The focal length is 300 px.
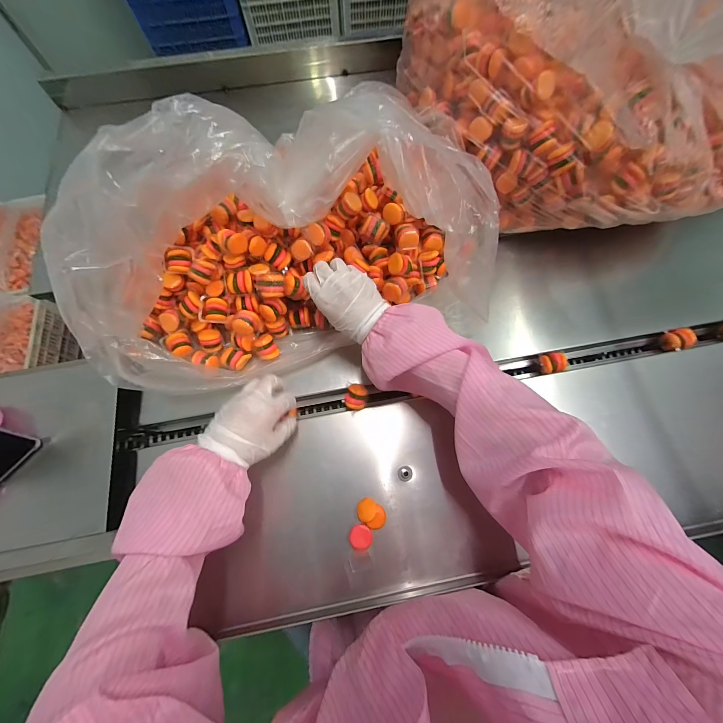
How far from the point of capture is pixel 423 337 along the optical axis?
1.107 feet

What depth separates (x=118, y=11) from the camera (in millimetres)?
1456

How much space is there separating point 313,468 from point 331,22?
214.3 cm

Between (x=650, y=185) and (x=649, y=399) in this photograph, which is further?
(x=649, y=399)

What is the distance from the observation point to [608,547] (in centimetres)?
21.6

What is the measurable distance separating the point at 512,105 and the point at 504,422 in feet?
1.29

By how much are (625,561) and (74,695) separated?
39.1 cm

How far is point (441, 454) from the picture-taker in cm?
42.1

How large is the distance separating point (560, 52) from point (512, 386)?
0.38 m

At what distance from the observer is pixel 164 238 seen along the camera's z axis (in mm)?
337

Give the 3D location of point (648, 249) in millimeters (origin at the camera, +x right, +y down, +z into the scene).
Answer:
(572, -223, 605)

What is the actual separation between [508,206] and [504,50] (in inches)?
6.98

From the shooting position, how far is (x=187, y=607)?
262mm

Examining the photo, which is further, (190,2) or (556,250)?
(190,2)

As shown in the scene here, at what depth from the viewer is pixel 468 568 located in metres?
0.38

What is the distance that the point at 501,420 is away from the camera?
300 mm

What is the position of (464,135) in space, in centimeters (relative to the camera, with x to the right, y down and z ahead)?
(14.2, -31.4, 42.1)

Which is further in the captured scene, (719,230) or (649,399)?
(649,399)

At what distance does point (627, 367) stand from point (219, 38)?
2388 millimetres

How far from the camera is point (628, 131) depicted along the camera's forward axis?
378mm

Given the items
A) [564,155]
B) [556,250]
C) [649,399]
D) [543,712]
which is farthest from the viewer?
[649,399]

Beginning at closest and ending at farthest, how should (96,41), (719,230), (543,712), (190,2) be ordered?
(543,712) → (719,230) → (190,2) → (96,41)

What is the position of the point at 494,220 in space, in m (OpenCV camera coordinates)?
(0.144, -0.152, 0.328)
